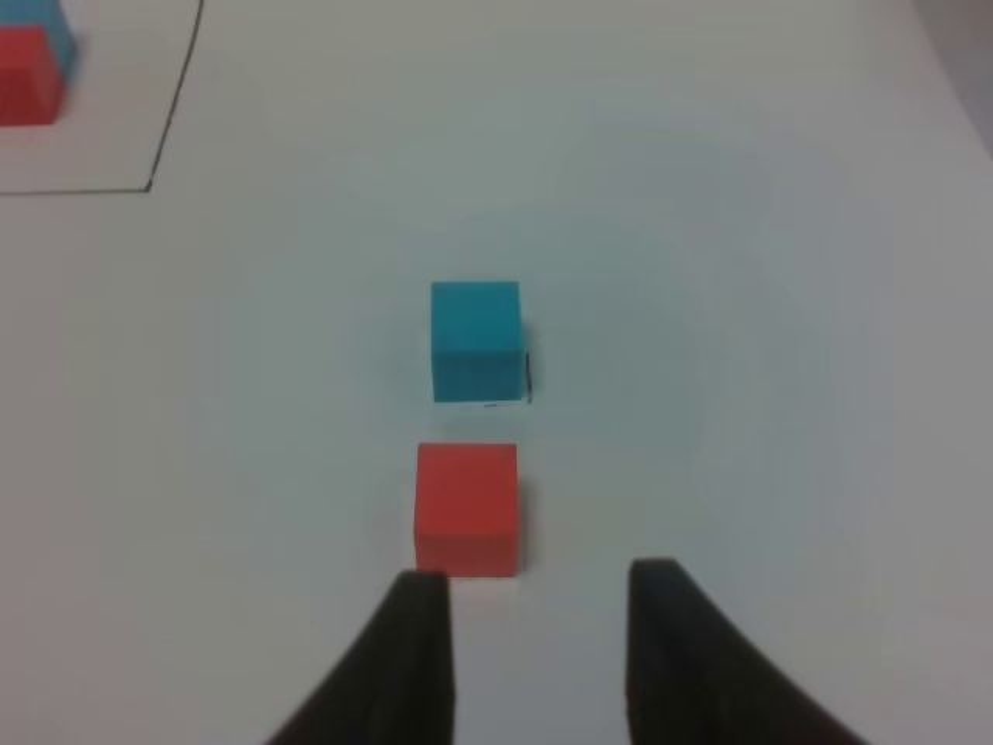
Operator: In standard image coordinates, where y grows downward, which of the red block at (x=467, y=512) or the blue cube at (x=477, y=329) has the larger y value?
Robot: the red block
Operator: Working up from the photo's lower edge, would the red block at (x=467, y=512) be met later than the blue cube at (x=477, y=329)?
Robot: no
